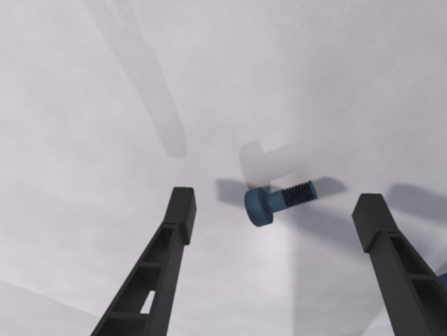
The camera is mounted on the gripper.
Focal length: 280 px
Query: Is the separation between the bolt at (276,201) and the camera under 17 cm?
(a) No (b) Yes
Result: b
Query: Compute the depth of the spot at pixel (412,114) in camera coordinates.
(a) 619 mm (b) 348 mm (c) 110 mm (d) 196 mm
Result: c
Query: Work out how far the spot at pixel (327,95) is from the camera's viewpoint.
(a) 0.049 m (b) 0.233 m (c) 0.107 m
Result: c
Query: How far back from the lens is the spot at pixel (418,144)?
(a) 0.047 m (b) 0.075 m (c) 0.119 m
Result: c
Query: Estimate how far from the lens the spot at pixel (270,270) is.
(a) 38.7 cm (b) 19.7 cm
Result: b
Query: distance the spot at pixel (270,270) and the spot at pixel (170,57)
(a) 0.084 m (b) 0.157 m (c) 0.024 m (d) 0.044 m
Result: b
